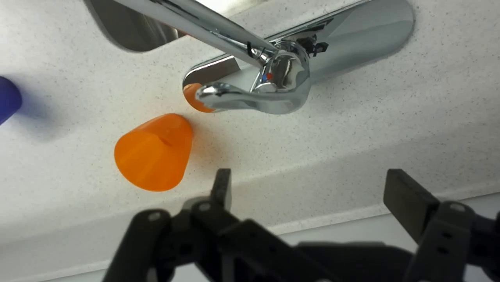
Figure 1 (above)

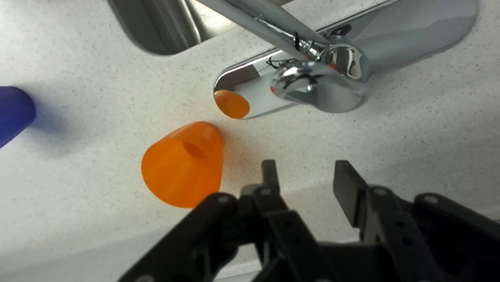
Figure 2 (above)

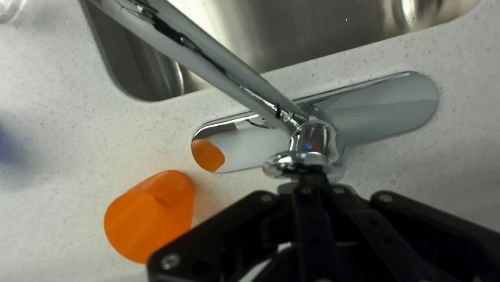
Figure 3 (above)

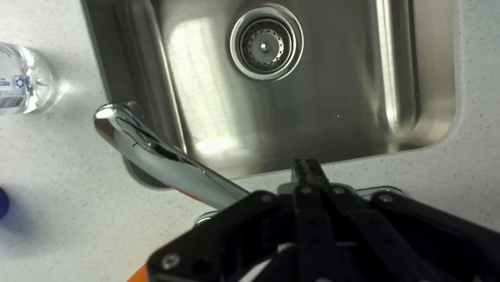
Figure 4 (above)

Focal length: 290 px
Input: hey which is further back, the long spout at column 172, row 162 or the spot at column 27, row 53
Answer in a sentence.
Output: The spot at column 27, row 53 is the farther one.
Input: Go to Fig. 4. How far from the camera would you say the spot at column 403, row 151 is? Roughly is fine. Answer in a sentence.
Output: It's about 320 millimetres away.
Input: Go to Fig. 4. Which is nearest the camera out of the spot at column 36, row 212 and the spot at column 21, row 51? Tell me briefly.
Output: The spot at column 21, row 51.
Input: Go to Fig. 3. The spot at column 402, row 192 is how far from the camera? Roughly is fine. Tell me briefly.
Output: 320 millimetres from the camera.
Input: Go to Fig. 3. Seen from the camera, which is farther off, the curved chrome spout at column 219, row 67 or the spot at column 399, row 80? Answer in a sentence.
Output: I think the spot at column 399, row 80.
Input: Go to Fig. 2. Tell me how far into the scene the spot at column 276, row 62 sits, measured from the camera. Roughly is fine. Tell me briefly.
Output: 287 millimetres, roughly.
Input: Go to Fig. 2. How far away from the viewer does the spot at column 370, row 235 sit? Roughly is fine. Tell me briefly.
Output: Maybe 111 millimetres.
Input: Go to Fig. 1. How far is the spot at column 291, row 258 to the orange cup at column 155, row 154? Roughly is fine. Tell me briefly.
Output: 311 millimetres or so.
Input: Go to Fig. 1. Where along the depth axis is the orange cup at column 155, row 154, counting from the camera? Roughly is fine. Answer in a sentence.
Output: It's roughly 361 millimetres from the lens.
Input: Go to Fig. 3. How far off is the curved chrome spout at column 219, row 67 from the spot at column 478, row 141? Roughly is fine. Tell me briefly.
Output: Around 286 millimetres.
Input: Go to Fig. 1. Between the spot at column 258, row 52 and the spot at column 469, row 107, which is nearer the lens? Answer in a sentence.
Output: I'd say the spot at column 258, row 52.
